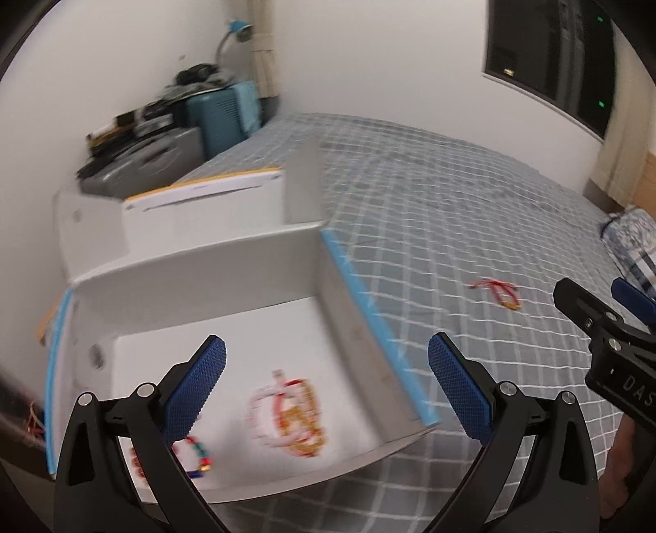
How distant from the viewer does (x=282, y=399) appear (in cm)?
25.2

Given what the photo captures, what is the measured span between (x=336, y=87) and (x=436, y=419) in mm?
1261

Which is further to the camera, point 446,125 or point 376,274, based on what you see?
point 446,125

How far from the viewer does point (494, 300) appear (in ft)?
1.203

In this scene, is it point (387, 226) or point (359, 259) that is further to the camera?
point (387, 226)

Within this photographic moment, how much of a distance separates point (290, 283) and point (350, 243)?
0.573 ft

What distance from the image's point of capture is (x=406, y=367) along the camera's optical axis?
0.172m

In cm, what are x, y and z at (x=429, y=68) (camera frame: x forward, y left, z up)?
(77.2, -45.4, 88.1)

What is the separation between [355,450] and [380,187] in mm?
622

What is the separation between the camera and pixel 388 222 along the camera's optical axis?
1.732ft

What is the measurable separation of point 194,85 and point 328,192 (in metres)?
0.745

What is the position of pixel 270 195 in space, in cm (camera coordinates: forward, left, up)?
(47.4, 10.9, 14.4)

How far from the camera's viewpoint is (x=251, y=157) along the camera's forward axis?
2.525ft

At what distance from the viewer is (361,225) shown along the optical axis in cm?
51.1

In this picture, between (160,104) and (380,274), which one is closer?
(380,274)

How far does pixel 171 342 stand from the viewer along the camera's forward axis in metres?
0.285

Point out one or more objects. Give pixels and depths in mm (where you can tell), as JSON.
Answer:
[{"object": "open white cardboard box", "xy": [245, 279], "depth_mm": 294}, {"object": "blue lamp", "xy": [238, 30]}]

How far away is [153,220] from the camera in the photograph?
402 millimetres
